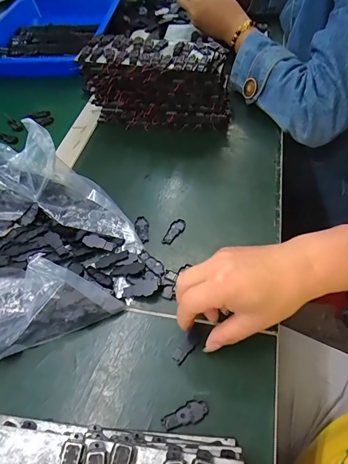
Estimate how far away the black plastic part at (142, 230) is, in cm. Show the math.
Opposite edges: (143, 216), (143, 243)
Physical size ≈ 3.4 cm
Apparent size = 243 - 216 = 27 px
Focal length ≈ 350 px
Depth = focal length × physical size / apparent size = 350 × 3.4 / 27 = 44.1 cm
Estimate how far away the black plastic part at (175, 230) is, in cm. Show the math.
Opposite edges: (181, 219), (167, 244)
Physical size ≈ 3.5 cm
Apparent size = √((181 - 167)² + (244 - 219)²) = 29 px
Depth = focal length × physical size / apparent size = 350 × 3.5 / 29 = 42.2 cm
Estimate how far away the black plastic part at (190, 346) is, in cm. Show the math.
Opposite edges: (203, 326), (173, 360)
Physical size ≈ 4.4 cm
Apparent size = √((203 - 173)² + (360 - 326)²) = 45 px
Depth = focal length × physical size / apparent size = 350 × 4.4 / 45 = 34.2 cm
